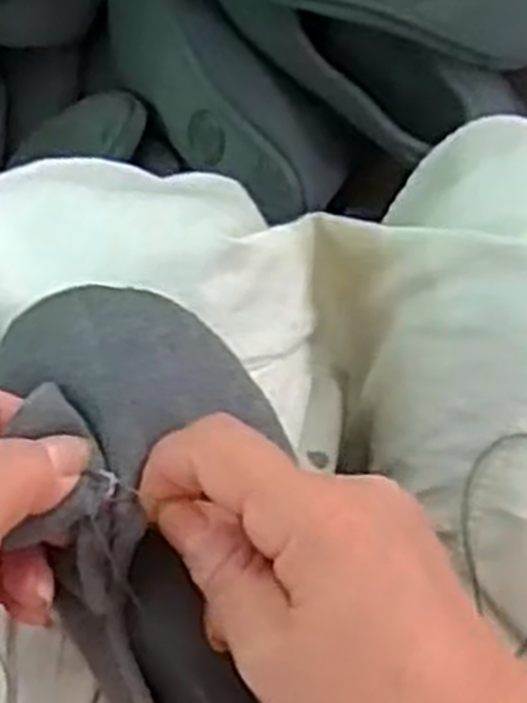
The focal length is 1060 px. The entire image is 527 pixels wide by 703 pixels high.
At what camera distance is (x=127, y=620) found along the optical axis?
0.330 m

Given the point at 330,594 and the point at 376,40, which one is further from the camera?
the point at 376,40

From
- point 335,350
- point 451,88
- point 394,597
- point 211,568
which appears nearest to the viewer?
point 394,597

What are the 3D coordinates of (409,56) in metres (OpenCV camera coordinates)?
(0.086, -0.173, 0.654)

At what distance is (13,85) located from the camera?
80.5 centimetres

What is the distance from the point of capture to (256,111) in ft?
2.248

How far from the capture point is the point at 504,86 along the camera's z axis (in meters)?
0.654

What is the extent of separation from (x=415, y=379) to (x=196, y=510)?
118mm

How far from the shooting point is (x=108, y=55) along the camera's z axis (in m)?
0.783

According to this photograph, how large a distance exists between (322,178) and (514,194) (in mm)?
298

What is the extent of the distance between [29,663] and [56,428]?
9.7 cm

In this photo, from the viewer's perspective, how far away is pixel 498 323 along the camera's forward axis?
1.232 feet

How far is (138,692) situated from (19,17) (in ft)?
1.936

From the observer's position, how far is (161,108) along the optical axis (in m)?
0.732

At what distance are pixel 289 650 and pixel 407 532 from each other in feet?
0.152

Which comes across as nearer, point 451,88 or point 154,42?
point 451,88

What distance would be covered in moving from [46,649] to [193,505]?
0.088 m

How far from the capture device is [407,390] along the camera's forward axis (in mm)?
408

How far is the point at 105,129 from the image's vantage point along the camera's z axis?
724 mm

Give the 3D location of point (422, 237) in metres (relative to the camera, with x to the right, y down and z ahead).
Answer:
(0.060, -0.043, 0.411)

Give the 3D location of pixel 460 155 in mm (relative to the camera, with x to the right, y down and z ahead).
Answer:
(81, -80, 453)

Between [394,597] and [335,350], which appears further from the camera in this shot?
[335,350]

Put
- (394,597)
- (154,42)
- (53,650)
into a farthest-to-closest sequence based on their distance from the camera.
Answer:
(154,42)
(53,650)
(394,597)
